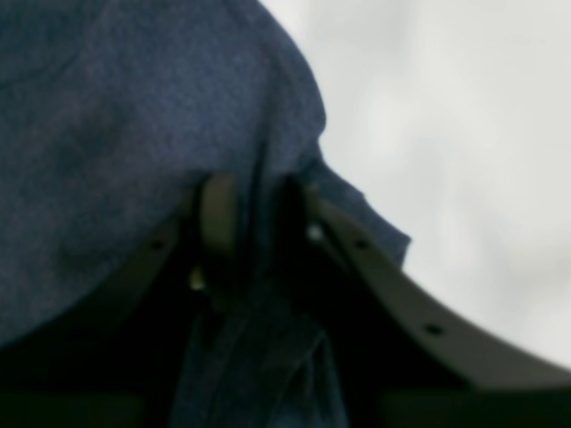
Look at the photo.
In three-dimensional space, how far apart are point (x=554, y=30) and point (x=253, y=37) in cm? About 12.2 cm, straight-line.
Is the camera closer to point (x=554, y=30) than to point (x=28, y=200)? No
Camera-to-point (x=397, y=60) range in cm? Maybe 13.7 cm.
